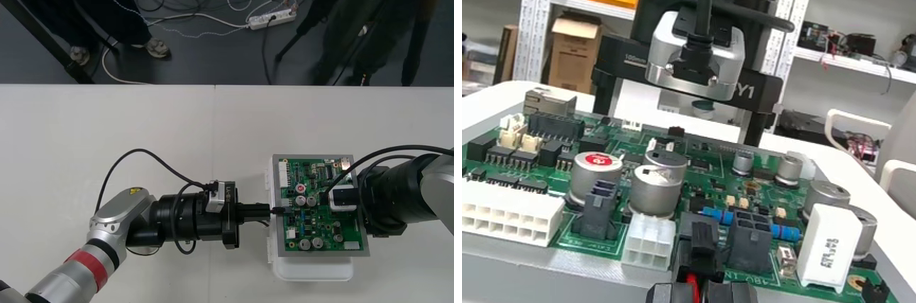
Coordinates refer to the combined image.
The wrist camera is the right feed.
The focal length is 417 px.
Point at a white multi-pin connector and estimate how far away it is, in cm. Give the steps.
Pixel: (510, 215)
Opposite edges: (504, 240), (514, 190)
Apparent size = sqrt((514 - 504)^2 + (240 - 190)^2) = 51 px
Actual size: about 1.6 cm
Depth = focal length * actual size / apparent size = 417 * 1.6 / 51 = 13.1 cm
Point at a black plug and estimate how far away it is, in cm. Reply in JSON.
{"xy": [702, 253], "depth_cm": 12.1}
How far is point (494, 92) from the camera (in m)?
0.735
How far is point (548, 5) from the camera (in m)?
2.269
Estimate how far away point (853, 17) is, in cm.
281.7
